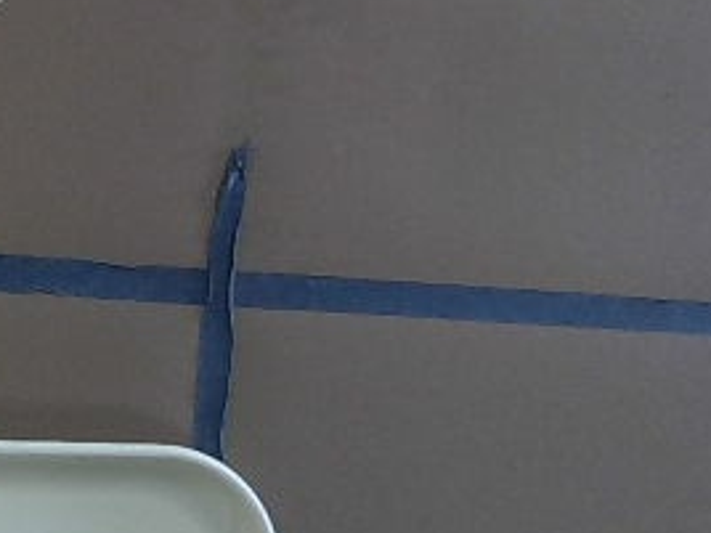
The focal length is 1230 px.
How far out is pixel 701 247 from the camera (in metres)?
0.391

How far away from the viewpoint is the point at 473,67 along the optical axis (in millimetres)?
361

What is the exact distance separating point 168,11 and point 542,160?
11.9cm

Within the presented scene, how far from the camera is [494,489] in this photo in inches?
14.42

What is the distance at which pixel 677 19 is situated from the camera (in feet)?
1.269

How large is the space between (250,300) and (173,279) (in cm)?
2.2

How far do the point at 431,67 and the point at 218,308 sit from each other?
0.304 ft

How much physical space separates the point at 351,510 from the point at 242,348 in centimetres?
5.5

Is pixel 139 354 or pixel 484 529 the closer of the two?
pixel 139 354

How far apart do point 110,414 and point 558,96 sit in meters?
0.160

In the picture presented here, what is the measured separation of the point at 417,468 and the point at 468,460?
1.6cm

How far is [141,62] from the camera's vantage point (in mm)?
324

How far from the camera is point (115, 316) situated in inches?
12.71

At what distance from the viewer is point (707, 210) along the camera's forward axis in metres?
0.392

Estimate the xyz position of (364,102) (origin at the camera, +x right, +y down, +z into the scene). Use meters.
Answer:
(0.002, -0.046, 0.349)

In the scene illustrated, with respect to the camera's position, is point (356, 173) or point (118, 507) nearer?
point (118, 507)

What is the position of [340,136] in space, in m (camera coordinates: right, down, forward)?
(-0.004, -0.036, 0.346)

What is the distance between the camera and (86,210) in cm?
31.9

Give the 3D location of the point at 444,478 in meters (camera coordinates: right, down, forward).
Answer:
(0.025, 0.060, 0.360)

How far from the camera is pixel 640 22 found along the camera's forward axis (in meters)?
0.382

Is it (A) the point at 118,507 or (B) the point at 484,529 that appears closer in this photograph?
(A) the point at 118,507
